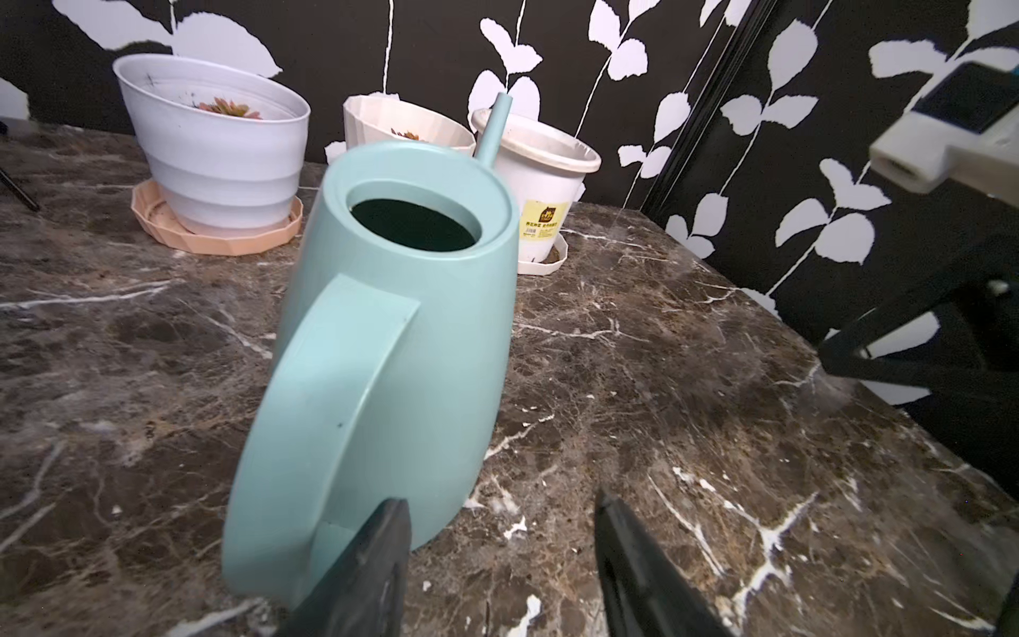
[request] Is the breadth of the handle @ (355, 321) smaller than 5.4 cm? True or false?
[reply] true
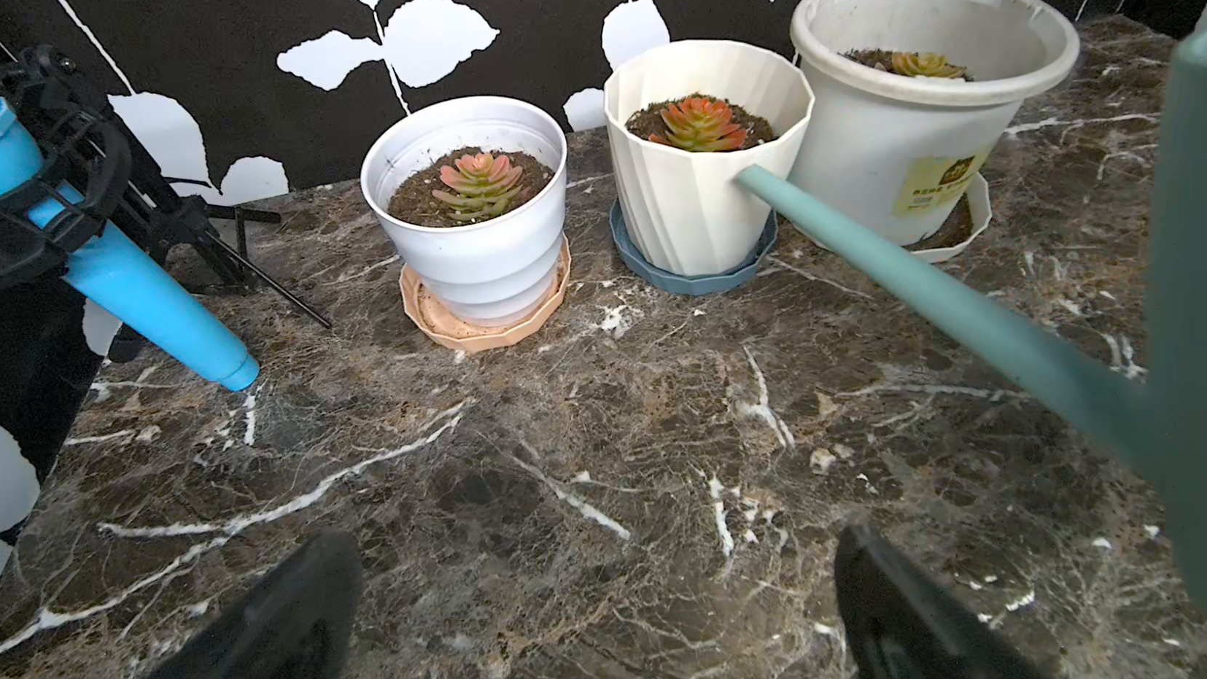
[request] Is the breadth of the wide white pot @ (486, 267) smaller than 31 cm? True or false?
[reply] true
